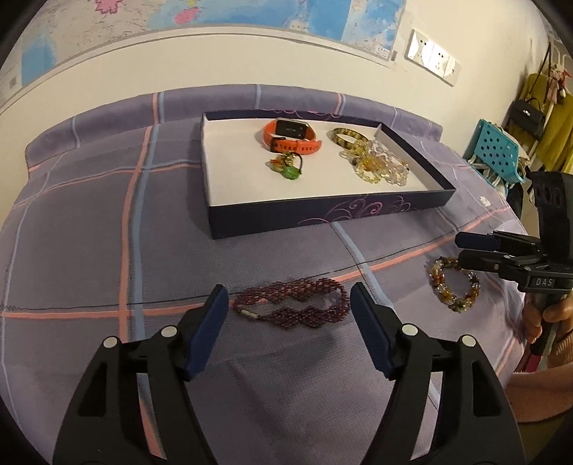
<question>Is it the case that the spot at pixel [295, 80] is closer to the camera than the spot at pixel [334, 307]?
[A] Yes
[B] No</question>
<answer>B</answer>
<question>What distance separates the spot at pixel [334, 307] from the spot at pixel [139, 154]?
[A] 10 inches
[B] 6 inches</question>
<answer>A</answer>
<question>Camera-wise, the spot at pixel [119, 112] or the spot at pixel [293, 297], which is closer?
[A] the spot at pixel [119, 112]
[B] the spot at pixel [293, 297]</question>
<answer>B</answer>
